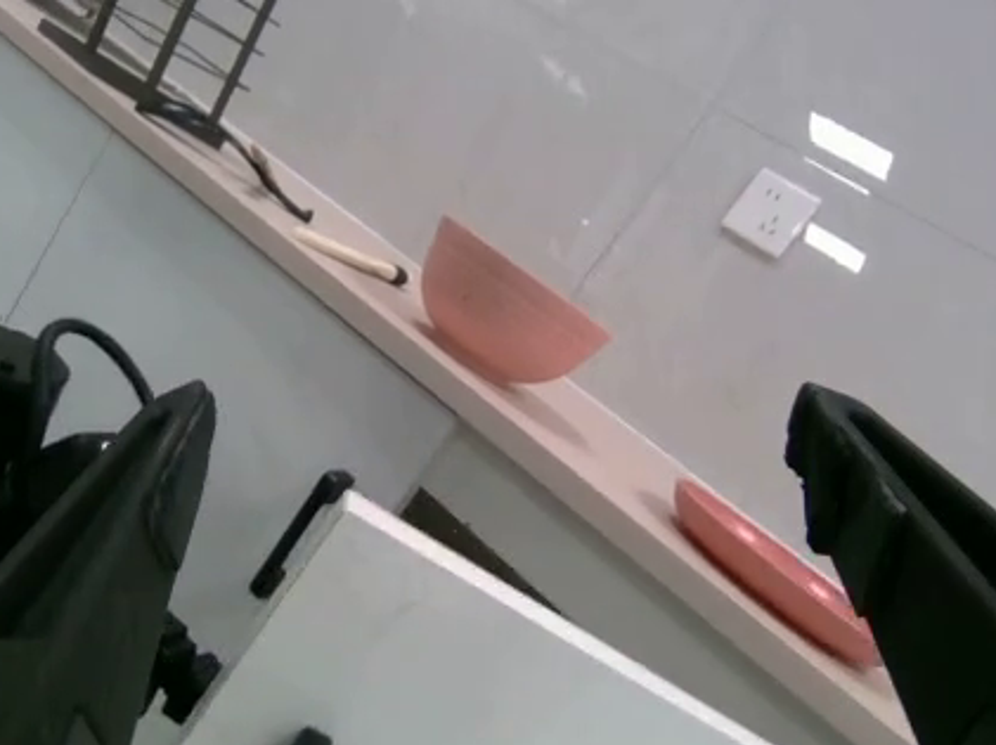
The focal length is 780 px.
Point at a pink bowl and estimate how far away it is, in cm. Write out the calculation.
Location: (516, 332)
Opposite edges: (424, 265), (570, 369)
Size in pixels = √((570 - 424)² + (369 - 265)²) = 179 px
Actual size ≈ 12.0 cm
Distance from the camera = focal length × actual size / size in pixels = 780 × 12.0 / 179 = 52.3 cm
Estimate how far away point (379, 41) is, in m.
1.196
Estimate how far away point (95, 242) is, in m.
0.608
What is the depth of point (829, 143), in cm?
90.2
